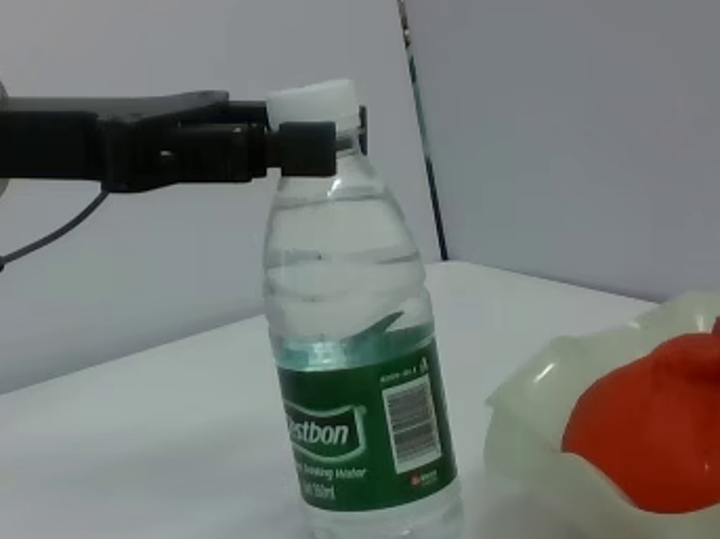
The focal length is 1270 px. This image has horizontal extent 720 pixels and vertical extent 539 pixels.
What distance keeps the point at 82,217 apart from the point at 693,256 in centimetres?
38.7

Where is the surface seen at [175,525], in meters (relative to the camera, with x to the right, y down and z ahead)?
(-0.084, 0.117, 0.571)

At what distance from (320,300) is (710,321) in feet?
0.663

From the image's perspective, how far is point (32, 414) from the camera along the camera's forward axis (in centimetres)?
77.8

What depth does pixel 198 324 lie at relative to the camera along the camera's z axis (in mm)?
906

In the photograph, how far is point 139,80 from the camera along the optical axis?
852 millimetres

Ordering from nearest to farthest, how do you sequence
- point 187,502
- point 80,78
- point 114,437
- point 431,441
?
point 431,441 < point 187,502 < point 114,437 < point 80,78

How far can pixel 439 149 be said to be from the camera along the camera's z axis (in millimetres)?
945

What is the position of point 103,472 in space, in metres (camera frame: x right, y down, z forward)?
(-0.134, 0.107, 0.656)

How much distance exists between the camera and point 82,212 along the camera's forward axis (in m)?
0.848

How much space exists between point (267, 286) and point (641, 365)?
0.143 meters

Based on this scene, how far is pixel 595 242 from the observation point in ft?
2.681

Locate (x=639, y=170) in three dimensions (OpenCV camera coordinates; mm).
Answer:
(163, -57, 760)

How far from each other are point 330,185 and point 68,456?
0.332 metres

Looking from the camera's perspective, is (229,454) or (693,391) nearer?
(693,391)

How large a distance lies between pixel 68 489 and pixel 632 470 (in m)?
0.313

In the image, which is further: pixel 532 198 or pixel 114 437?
pixel 532 198

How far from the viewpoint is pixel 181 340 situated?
2.931ft

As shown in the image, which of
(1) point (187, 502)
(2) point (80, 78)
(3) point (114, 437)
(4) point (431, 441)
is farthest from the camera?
(2) point (80, 78)

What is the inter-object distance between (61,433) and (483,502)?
30.0 cm

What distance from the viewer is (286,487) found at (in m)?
0.593

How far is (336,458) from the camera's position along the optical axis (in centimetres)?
43.8

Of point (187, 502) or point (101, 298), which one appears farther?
point (101, 298)
